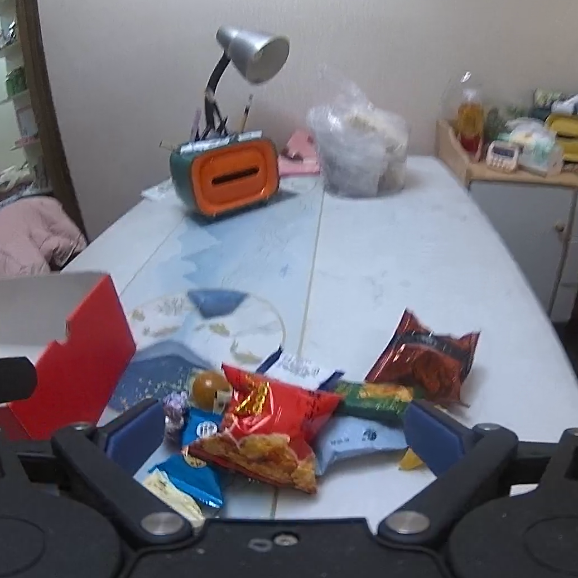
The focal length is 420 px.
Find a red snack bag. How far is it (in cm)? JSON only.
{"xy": [269, 421], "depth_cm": 29.4}
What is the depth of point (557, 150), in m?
0.81
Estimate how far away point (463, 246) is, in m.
0.62
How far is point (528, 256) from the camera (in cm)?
91.5
